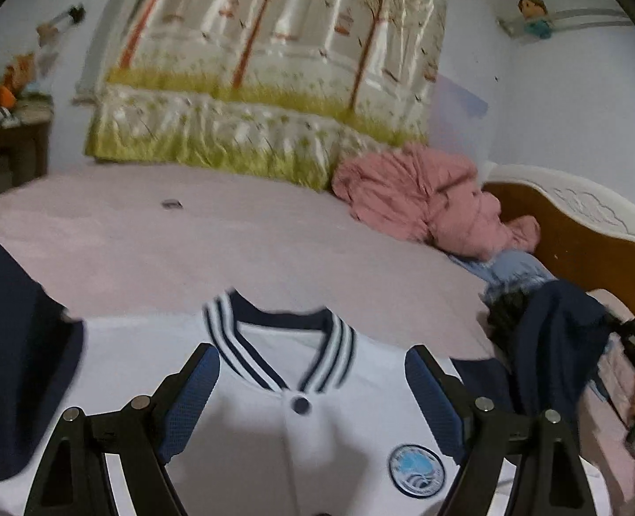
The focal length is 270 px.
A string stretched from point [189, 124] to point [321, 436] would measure 118.8 cm.
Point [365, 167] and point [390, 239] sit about 36.7 cm from each other.
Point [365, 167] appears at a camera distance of 103.9 cm.
